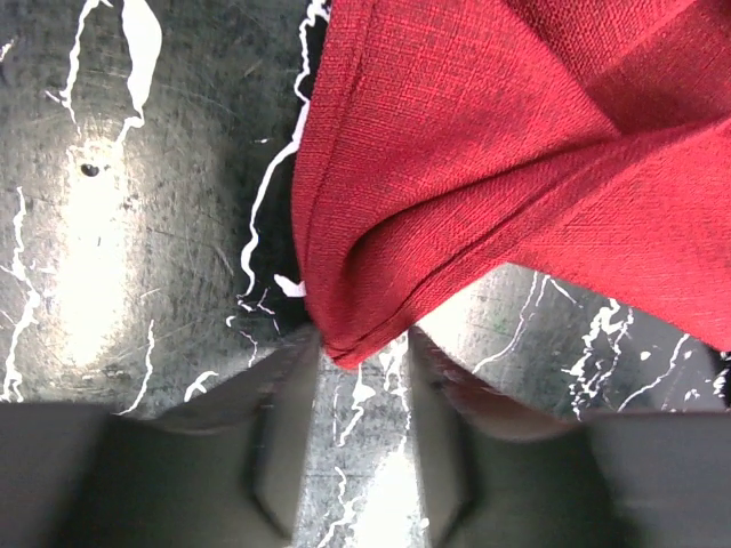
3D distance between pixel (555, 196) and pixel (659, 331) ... 5 inches
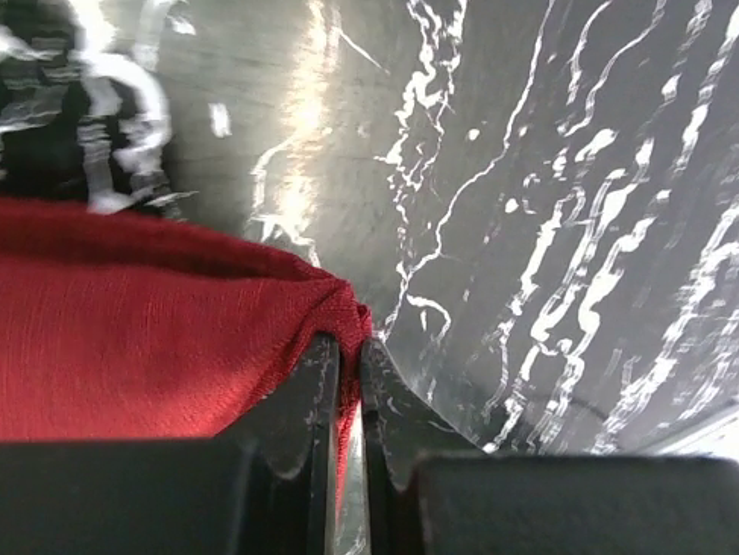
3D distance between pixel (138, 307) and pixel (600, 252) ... 10 inches
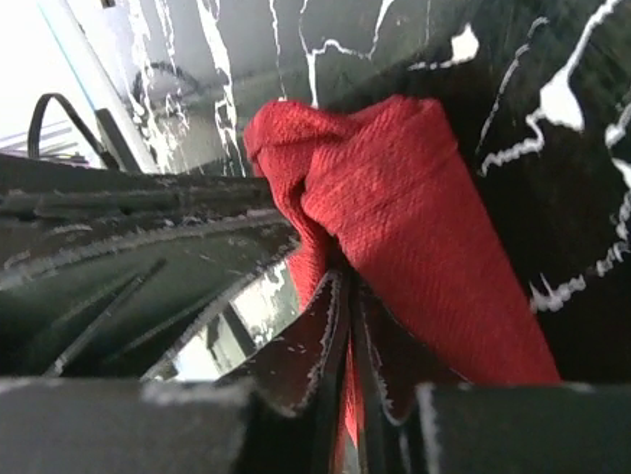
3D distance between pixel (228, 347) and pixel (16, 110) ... 19 inches
